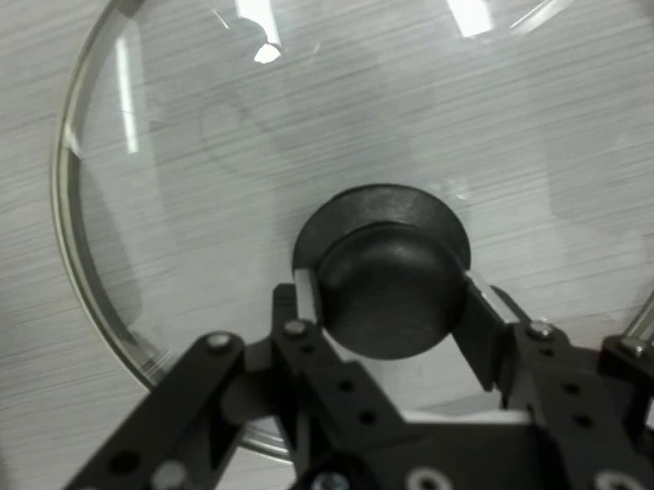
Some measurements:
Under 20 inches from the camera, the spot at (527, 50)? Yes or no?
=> yes
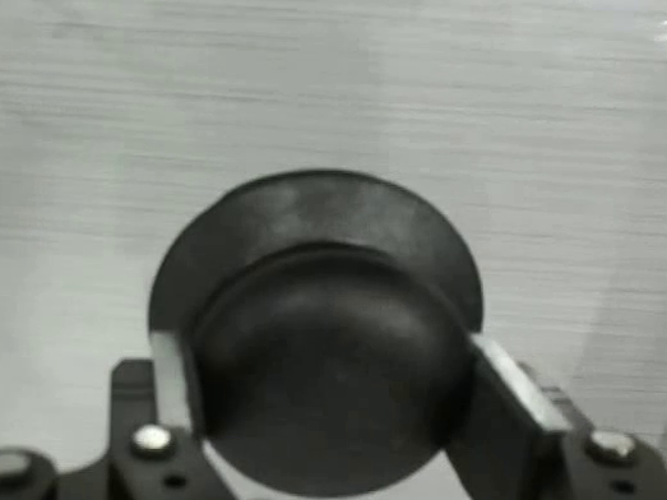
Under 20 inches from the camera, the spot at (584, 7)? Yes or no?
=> yes
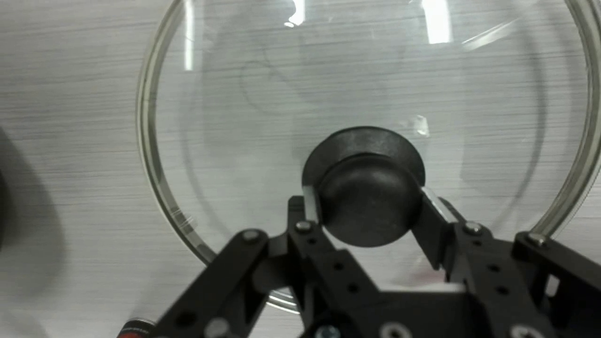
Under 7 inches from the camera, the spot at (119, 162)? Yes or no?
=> no
